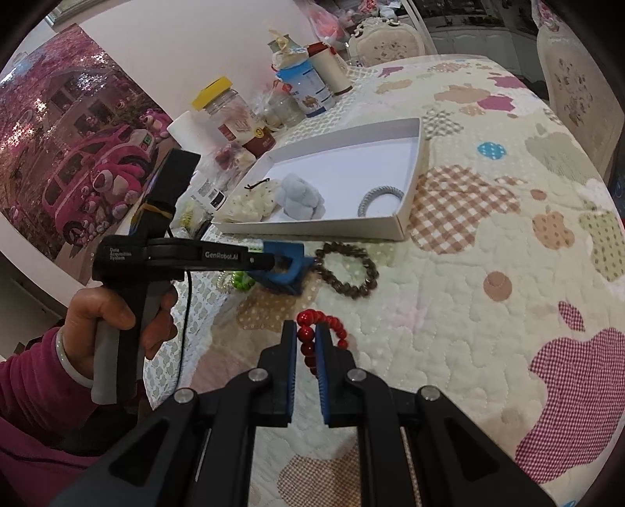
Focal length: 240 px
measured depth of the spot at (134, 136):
44 cm.
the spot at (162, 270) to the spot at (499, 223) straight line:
28 cm.
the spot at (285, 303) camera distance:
25 cm.
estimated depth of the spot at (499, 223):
16 cm.
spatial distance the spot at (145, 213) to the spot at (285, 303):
16 cm.
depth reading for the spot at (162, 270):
15 cm.
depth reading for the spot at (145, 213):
14 cm.
